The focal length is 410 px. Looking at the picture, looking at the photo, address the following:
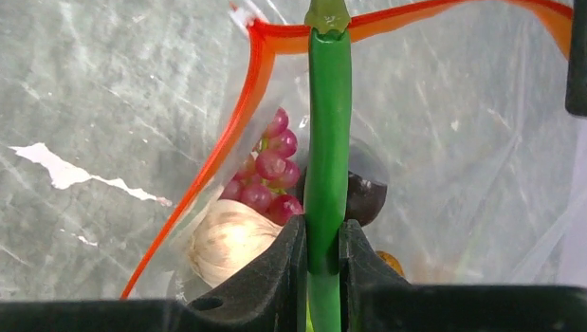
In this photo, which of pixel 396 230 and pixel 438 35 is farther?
pixel 438 35

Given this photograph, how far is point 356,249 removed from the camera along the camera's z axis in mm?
107

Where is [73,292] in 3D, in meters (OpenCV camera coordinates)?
(-0.124, 0.072, 0.247)

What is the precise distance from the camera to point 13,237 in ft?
0.774

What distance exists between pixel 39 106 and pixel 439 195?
33.8 centimetres

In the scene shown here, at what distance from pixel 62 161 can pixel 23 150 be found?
0.061 feet

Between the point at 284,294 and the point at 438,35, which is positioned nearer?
the point at 284,294

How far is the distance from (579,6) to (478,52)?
16.19 inches

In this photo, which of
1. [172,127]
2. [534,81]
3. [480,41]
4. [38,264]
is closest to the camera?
[38,264]

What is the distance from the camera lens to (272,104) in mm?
317

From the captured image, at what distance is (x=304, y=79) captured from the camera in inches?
13.06

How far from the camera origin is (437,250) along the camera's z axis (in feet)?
1.312

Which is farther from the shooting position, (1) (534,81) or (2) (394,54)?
(1) (534,81)

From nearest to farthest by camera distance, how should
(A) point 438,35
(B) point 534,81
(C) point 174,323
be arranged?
(C) point 174,323, (A) point 438,35, (B) point 534,81

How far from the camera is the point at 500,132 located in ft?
1.535

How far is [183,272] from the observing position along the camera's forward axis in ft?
0.910

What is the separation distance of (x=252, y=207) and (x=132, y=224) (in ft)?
0.248

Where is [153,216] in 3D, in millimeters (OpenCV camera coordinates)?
(-87, 32, 271)

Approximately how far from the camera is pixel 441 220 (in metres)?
0.406

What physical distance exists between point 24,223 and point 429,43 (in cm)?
36.9

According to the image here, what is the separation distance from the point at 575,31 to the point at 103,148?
0.812 ft

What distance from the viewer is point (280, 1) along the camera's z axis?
32.8 centimetres

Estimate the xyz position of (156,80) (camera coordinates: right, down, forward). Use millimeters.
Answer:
(-87, -55, 278)
